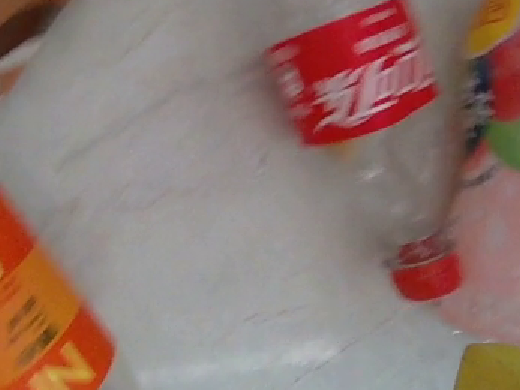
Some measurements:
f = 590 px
Input: Which side of the image should the label move toward to become horizontally centred?
Output: Right.
Input: Would the fingertips undershoot the label if the gripper advanced 1 inch?
Output: Yes.
